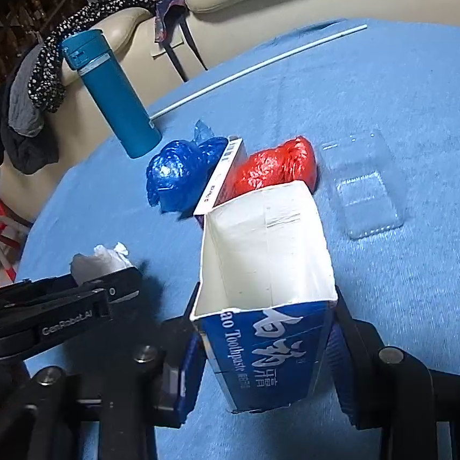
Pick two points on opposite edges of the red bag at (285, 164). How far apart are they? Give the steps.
True size ≈ 6.4 cm
Edges: (241, 167), (316, 163)
Size in the image = √((316 − 241)² + (167 − 163)²) = 75 px
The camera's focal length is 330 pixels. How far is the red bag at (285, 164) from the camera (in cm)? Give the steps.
Distance = focal length × true size / size in the image = 330 × 6.4 / 75 = 28.2 cm
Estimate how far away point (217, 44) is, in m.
0.774
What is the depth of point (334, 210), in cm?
26.7
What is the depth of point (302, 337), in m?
0.093
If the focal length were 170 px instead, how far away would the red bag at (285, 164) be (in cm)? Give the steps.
Distance = focal length × true size / size in the image = 170 × 6.4 / 75 = 14.5 cm
